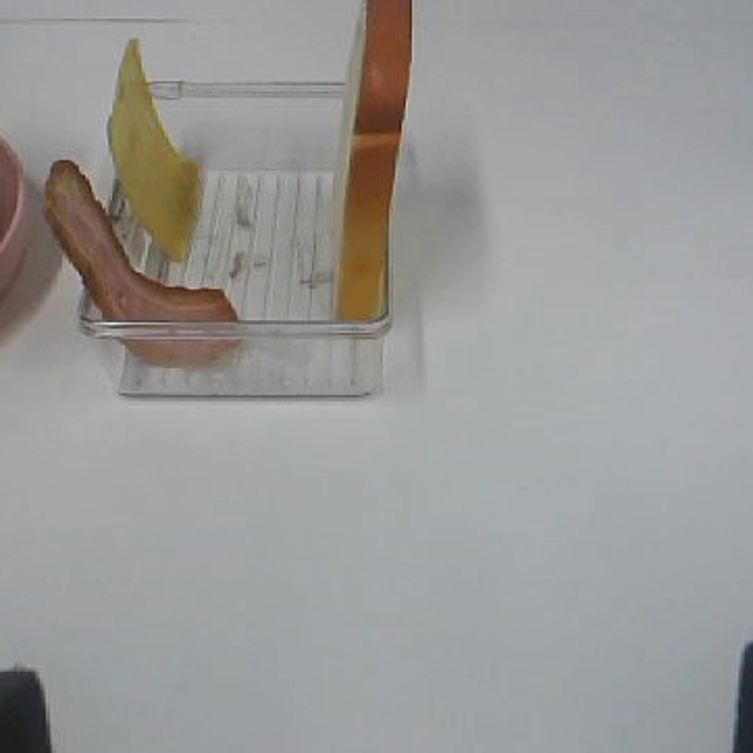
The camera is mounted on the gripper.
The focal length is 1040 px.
**From the point of view of a person staring straight into this camera, is the bacon toward their right or left?**
right

**If the gripper moved a little to the left in this view, would it get closer to the bacon?**
yes

